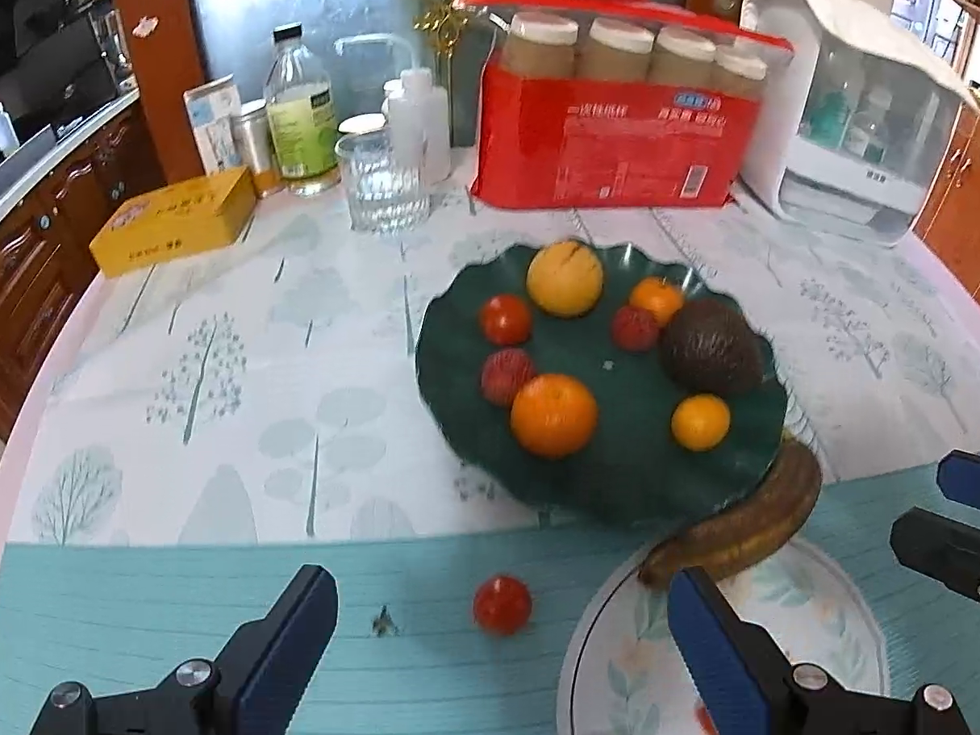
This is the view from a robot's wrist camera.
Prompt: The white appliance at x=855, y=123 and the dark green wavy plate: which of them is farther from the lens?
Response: The white appliance

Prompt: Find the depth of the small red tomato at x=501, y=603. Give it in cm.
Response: 21.6 cm

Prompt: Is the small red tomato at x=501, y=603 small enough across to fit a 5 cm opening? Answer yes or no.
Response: Yes

